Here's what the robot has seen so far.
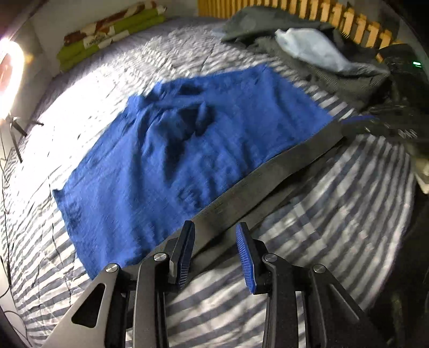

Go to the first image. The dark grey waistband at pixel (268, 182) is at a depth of 15.3 centimeters.
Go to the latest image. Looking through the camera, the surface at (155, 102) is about 22.2 centimeters away.
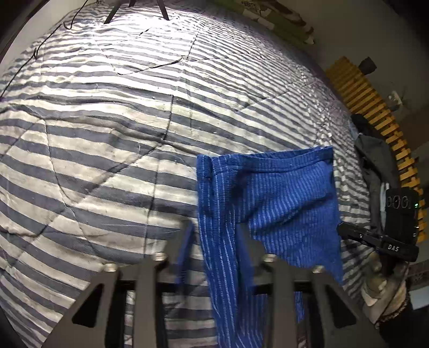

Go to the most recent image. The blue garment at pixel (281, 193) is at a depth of 15.6 centimeters.
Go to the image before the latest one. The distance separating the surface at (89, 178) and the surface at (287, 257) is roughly 25.8 centimeters.
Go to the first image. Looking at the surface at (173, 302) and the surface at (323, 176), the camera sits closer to the surface at (173, 302).
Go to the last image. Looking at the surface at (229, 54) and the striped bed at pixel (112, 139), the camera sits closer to the striped bed at pixel (112, 139).
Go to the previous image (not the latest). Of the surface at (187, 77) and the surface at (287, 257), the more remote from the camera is the surface at (187, 77).
